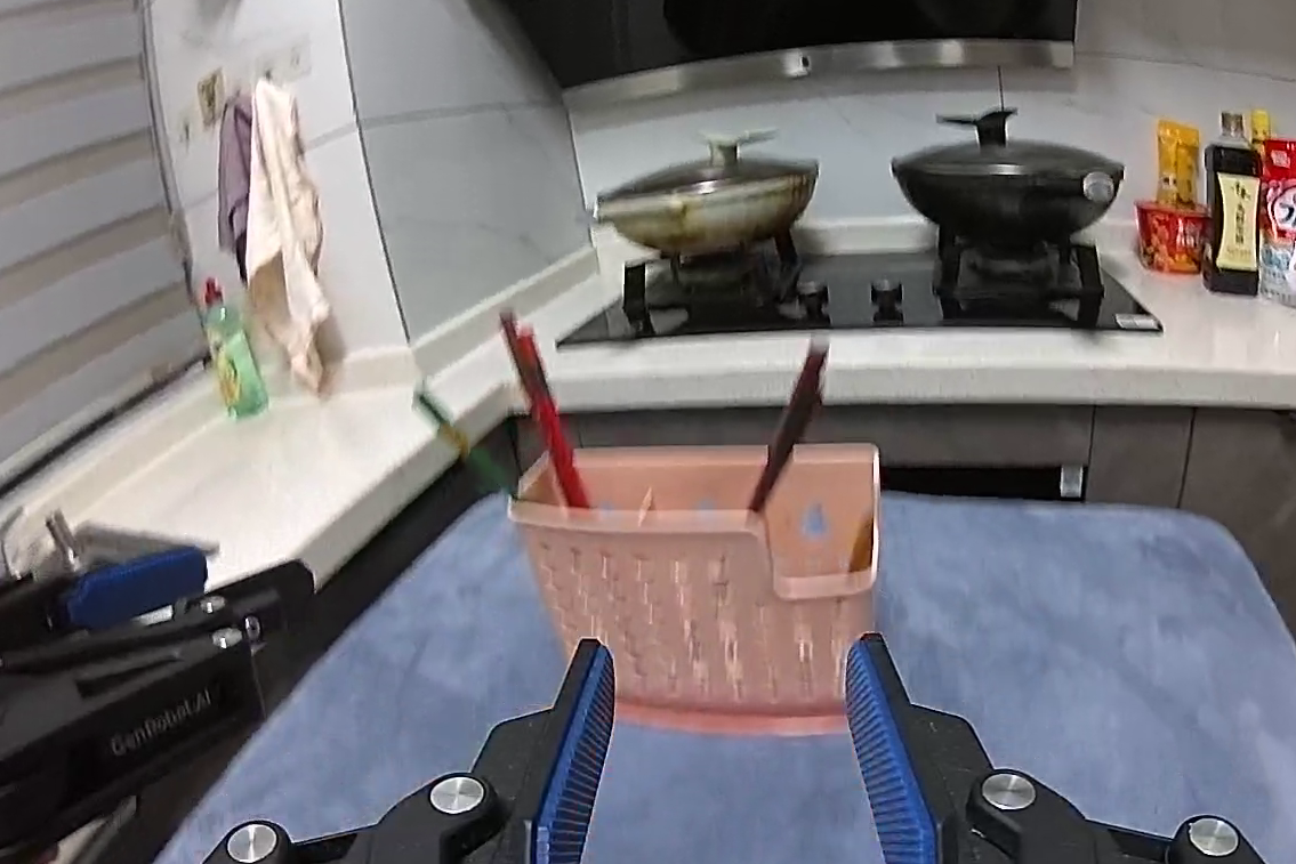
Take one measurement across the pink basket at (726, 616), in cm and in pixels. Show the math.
Actual size ≈ 15.9 cm
Edges: (694, 449), (694, 725)
Apparent size = 725 - 449 = 276 px
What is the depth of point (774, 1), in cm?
91.6
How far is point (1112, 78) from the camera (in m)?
0.927
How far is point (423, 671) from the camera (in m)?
0.461
